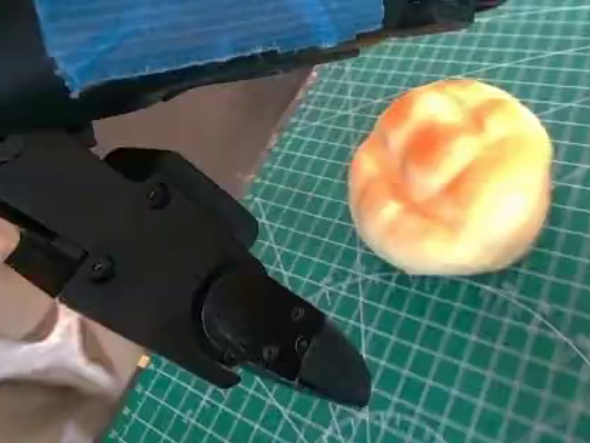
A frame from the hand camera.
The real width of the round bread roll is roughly 7.4 cm.
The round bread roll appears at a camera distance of 18.9 cm.
